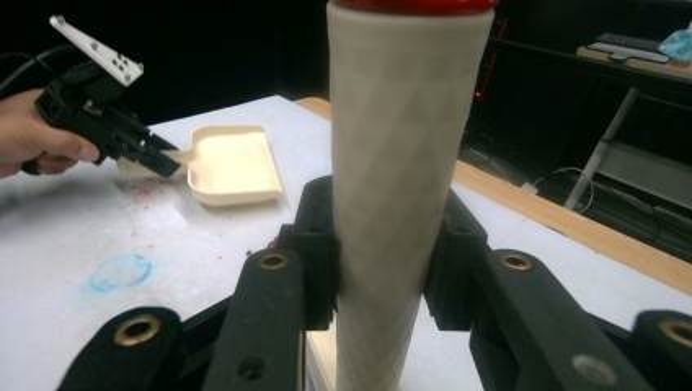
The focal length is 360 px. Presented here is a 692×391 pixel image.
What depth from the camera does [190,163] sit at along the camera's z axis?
0.441 meters

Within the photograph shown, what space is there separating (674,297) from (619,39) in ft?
3.689

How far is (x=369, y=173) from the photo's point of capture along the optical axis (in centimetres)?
6.5

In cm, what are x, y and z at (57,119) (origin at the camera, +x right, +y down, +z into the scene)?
(-26.8, -7.0, 32.8)

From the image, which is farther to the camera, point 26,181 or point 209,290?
point 26,181

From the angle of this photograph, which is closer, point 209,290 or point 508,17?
point 209,290

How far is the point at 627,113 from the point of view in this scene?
4.273ft

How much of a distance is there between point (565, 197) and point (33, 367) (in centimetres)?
181.2

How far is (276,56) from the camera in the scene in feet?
4.413

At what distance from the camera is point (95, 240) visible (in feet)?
1.148

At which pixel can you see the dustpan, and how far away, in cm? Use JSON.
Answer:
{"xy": [232, 168], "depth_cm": 45.3}

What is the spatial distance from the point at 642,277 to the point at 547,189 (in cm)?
143.9

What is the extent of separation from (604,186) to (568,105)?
17.78 inches

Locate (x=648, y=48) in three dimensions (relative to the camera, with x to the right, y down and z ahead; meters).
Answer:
(0.900, -0.438, 1.046)

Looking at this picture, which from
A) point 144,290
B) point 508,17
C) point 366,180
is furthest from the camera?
point 508,17

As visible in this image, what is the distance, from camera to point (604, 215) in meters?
1.603

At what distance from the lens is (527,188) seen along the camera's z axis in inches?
65.17

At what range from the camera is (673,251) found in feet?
4.725
